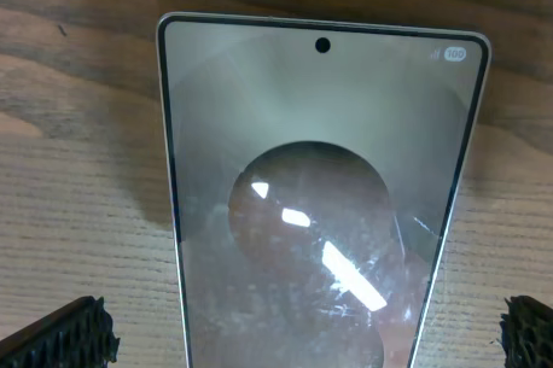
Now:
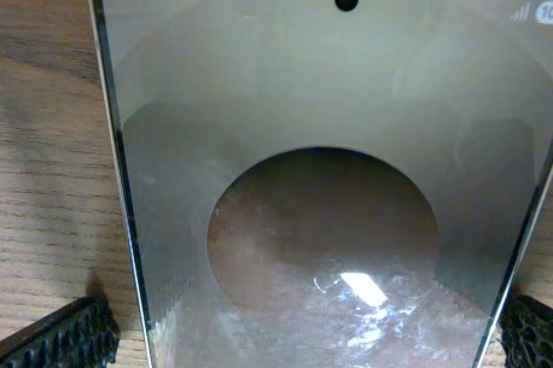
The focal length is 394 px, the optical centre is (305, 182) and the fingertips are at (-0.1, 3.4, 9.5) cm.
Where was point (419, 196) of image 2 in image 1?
[377, 175]
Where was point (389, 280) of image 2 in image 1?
[358, 237]
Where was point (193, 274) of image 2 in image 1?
[216, 234]
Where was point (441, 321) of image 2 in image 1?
[397, 270]
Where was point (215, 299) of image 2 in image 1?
[232, 255]
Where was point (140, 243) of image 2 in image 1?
[180, 211]
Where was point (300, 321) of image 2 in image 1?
[295, 271]
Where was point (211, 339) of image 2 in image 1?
[229, 288]
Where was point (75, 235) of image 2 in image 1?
[129, 208]
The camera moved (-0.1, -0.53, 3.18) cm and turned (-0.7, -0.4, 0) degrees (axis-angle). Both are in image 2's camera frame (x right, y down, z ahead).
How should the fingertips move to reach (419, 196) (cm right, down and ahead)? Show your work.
In image 1: (377, 175)
Lens distortion: small
With the camera's turn undone = (377, 175) rotated by (0.7, 0.4, 0) degrees = (380, 170)
Shift in x = 380 - 419 = -39 px
Pixels from centre = 380 - 305 = 75 px
Depth = (focal length × move right - pixels from centre × move ahead) / shift = (394 × (-0.1) - 75 × 3.18) / (-39) = (-39.4 - 238.5) / (-39) = -277.9 / (-39) = 7.1 cm
Right of the camera = (x - centre x) × depth / focal length = (419 - 305) × 7.1 / 394 = 2.1 cm
Down from the camera = (y - centre y) × depth / focal length = (196 - 182) × 7.1 / 394 = 0.3 cm
From the fingertips = (right, down, depth) - fingertips = (2.1, 0.3, 7.1) - (-0.1, 3.4, 9.5) = (2.2, -3.1, -2.4) cm
If I closed now, would that point be between the fingertips? no
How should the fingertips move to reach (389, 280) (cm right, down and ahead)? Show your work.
In image 1: (358, 237)
Lens distortion: small
With the camera's turn undone = (358, 237) rotated by (0.7, 0.4, 0) degrees = (361, 232)
Shift in y = 232 - 280 = -48 px
Pixels from centre = 232 - 182 = 50 px
Depth = (focal length × move down - pixels from centre × move ahead) / shift = (394 × (-0.53) - 50 × 3.18) / (-48) = (-208.82 - 159) / (-48) = -367.82 / (-48) = 7.7 cm
Right of the camera = (x - centre x) × depth / focal length = (389 - 305) × 7.7 / 394 = 1.6 cm
Down from the camera = (y - centre y) × depth / focal length = (280 - 182) × 7.7 / 394 = 1.9 cm
From the fingertips = (right, down, depth) - fingertips = (1.6, 1.9, 7.7) - (-0.1, 3.4, 9.5) = (1.7, -1.5, -1.8) cm
If I closed now, would that point be between the fingertips? no
